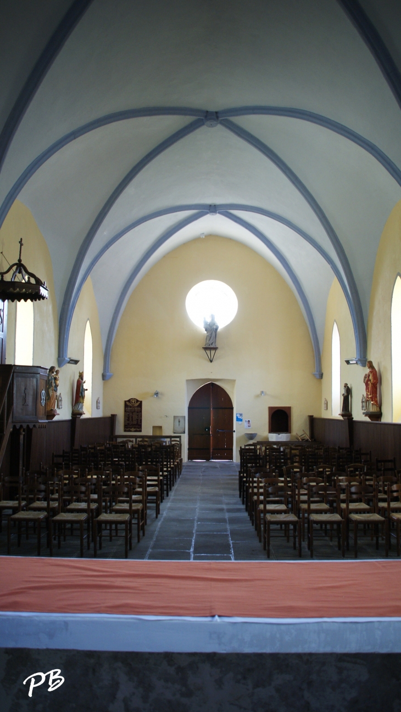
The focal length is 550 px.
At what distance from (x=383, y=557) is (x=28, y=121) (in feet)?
30.2

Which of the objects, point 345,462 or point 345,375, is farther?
point 345,375

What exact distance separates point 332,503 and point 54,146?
8.78 meters

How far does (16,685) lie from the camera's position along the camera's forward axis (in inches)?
104

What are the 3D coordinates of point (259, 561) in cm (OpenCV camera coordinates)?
(39, 137, 362)

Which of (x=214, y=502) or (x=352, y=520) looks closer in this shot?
(x=352, y=520)

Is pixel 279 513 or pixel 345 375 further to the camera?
pixel 345 375

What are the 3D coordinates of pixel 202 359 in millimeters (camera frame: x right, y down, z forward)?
(100, 122, 22109)

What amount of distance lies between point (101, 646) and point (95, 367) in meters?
18.8

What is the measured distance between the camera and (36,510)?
8297 mm

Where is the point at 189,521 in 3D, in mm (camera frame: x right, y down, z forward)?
(-194, 3005, 9867)

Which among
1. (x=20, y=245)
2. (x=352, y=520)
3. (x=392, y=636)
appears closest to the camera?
(x=392, y=636)

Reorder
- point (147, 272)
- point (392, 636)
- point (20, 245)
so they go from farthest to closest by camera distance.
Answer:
point (147, 272)
point (20, 245)
point (392, 636)

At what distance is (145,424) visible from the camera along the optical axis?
2219 centimetres

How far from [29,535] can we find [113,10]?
8.66 m

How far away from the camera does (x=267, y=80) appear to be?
11.3m

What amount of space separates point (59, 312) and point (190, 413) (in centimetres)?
850

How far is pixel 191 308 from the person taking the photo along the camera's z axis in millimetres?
22594

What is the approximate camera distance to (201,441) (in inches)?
899

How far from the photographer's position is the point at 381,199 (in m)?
13.3

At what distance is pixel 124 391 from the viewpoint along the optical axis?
73.2 feet

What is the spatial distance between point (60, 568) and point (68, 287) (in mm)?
13827

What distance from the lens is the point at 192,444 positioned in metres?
22.9
